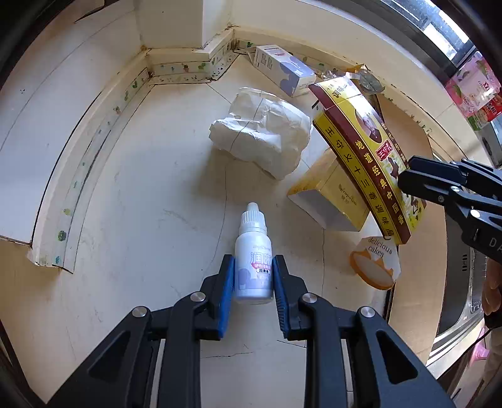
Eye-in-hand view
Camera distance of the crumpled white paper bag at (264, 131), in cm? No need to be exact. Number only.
13
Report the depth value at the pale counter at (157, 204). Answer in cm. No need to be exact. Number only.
15
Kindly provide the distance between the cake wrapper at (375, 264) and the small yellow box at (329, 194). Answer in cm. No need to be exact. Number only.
6
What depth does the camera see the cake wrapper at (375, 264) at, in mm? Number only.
120
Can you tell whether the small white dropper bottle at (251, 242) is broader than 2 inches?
no
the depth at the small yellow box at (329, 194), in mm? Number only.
132
